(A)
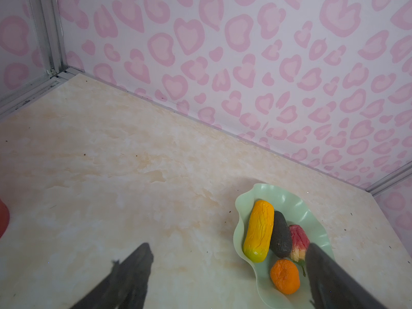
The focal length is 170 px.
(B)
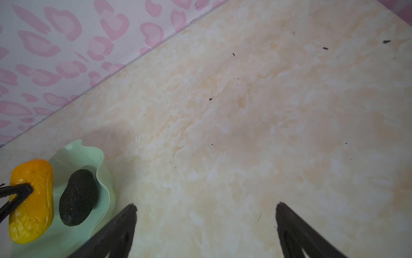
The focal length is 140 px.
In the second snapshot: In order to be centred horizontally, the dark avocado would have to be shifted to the right.
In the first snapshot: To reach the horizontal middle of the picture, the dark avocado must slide left.
